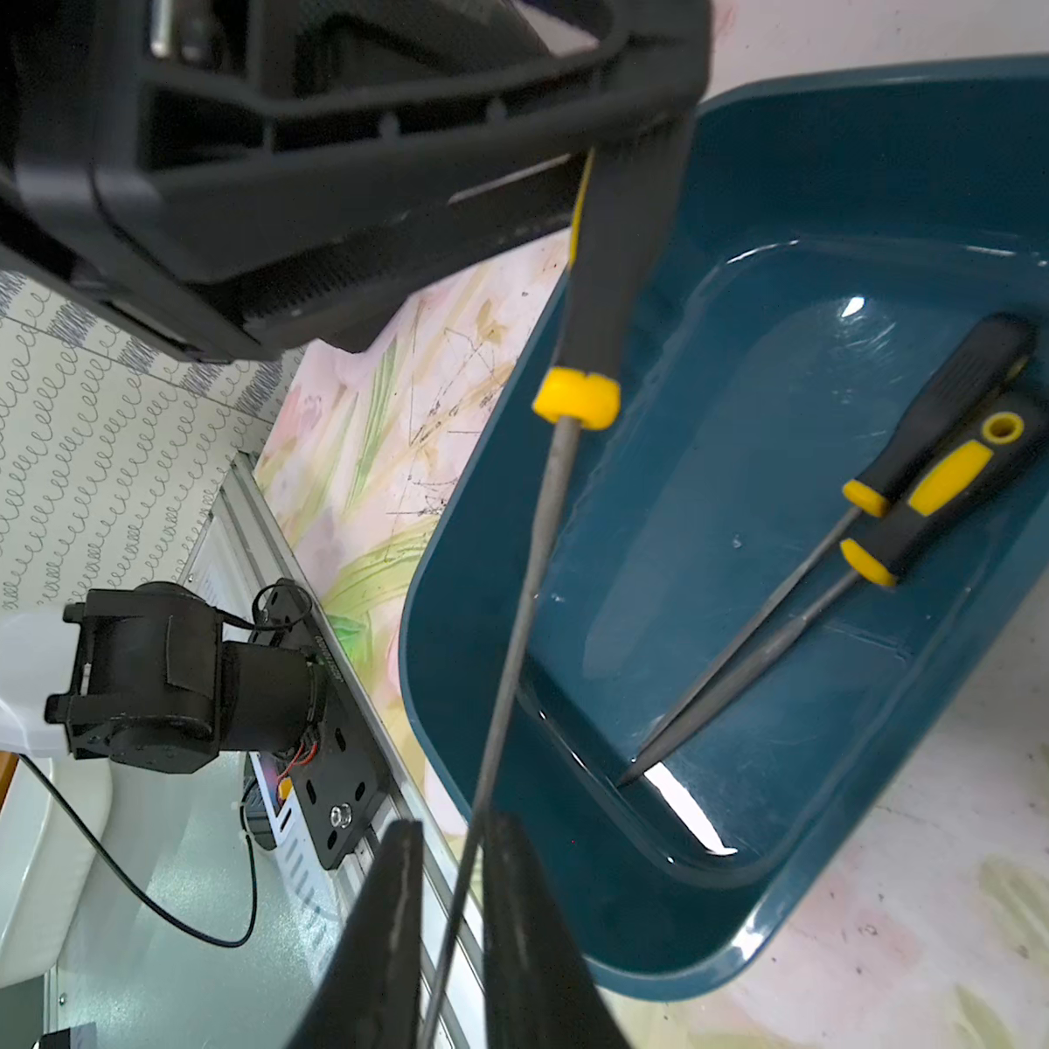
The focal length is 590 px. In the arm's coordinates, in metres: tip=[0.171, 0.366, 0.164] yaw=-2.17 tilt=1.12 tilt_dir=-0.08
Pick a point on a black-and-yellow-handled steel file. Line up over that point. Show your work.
Black-and-yellow-handled steel file: pixel (986, 456)
Going straight down, the gripper lands at: (780, 830)
Error right in the picture ≈ 0.079 m
Error up in the picture ≈ 0.089 m
Picture right, in the arm's axes = (cos(yaw), sin(yaw)) = (cos(-2.17), sin(-2.17)) = (-0.564, -0.826)
Picture up, in the arm's axes = (-sin(yaw), cos(yaw)) = (0.826, -0.564)
Move = error right * picture right + error up * picture up = 0.079 * (-0.564, -0.826) + 0.089 * (0.826, -0.564) = (0.029, -0.115) m
Goal = tip + move = (0.171, 0.366) + (0.029, -0.115) = (0.200, 0.251) m
Length of the move = sqrt(0.029^2 + (-0.115)^2) = 0.119 m
Already lined up (within 0.02 m)? 0.119 >= 0.02, so no
